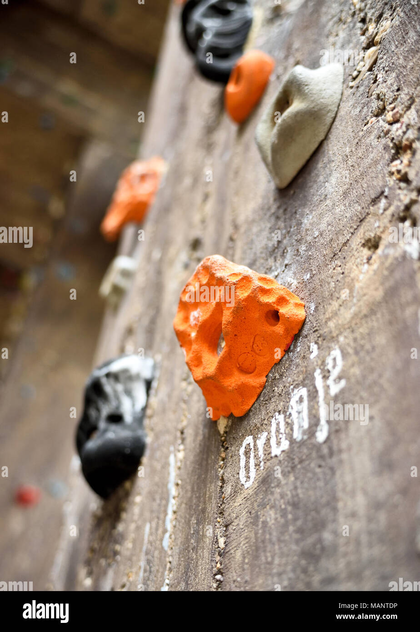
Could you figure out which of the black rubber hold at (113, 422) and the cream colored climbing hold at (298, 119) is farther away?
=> black rubber hold
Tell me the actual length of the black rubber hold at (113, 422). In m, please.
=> 0.14
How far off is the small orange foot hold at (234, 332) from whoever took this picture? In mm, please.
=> 581
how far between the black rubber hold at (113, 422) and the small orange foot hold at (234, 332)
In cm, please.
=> 30
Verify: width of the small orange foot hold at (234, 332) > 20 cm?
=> No
